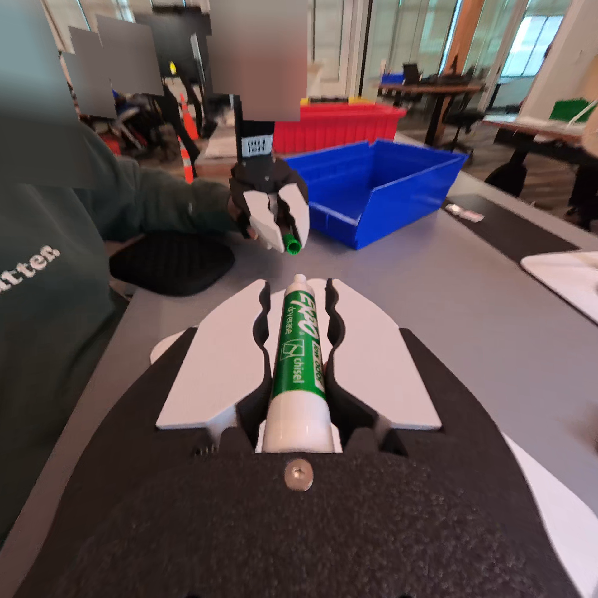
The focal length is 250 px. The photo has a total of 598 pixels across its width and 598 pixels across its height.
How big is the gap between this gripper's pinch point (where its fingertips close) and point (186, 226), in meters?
0.342

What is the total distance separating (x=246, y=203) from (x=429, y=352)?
0.265 metres

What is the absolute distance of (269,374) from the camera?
78 mm

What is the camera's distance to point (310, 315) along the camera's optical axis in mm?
106

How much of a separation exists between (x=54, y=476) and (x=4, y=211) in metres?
0.230

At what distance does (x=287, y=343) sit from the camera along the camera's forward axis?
8.9 centimetres

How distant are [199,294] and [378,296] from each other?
0.779 ft

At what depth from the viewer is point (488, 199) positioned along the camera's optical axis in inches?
22.47

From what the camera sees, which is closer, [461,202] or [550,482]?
[550,482]

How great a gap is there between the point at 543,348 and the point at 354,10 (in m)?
7.287

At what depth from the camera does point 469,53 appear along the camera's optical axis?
4476 millimetres

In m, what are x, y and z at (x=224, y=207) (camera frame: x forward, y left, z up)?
(0.379, 0.113, 0.137)

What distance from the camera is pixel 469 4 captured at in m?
3.029

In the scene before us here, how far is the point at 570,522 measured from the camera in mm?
163

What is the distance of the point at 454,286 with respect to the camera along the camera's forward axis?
1.130 ft

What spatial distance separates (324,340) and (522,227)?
46.7 centimetres

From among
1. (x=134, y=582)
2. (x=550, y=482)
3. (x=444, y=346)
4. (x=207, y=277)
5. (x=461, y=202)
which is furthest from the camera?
(x=461, y=202)

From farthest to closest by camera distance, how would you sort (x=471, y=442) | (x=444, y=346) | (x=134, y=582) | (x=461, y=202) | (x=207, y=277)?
(x=461, y=202)
(x=207, y=277)
(x=444, y=346)
(x=471, y=442)
(x=134, y=582)

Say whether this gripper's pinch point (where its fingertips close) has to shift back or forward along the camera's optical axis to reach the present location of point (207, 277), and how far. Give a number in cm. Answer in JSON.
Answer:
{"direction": "forward", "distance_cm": 20.0}

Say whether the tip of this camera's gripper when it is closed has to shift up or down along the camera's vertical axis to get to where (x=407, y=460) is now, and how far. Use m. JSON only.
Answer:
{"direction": "down", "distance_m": 0.042}

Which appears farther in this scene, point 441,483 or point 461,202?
point 461,202

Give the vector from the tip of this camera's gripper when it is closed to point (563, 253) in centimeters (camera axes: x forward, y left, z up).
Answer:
(25.6, -42.2, 6.4)

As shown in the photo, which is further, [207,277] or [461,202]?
[461,202]

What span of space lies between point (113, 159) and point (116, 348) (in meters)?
0.296

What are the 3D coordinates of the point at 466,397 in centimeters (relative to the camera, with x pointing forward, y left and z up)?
(6.8, -4.6, -2.7)

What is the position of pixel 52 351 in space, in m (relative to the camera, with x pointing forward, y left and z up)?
(0.240, 0.236, -0.050)

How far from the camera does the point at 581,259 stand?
378 millimetres
